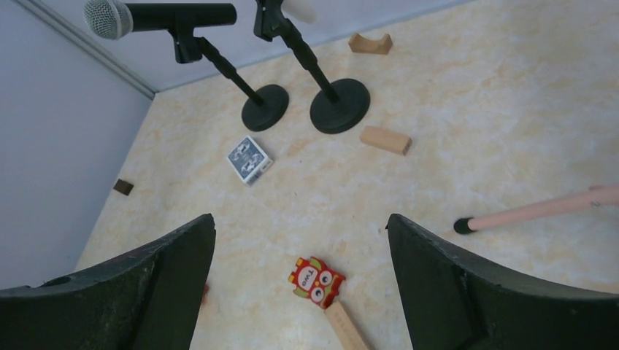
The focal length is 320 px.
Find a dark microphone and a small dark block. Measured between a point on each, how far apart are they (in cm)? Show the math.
Dark microphone: at (114, 18), depth ~ 39.3 cm
Small dark block: at (123, 186), depth ~ 76.6 cm
Difference across the image ~ 30.5 cm
Depth difference = 76.6 - 39.3 = 37.3 cm
Straight-line distance = sqrt(difference across the image**2 + depth difference**2) = sqrt(30.5**2 + 37.3**2) = 48.2 cm
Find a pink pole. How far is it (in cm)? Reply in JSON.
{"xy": [602, 195], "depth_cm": 21.8}
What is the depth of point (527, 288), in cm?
6.7
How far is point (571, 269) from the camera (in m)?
0.308
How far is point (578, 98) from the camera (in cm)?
37.4
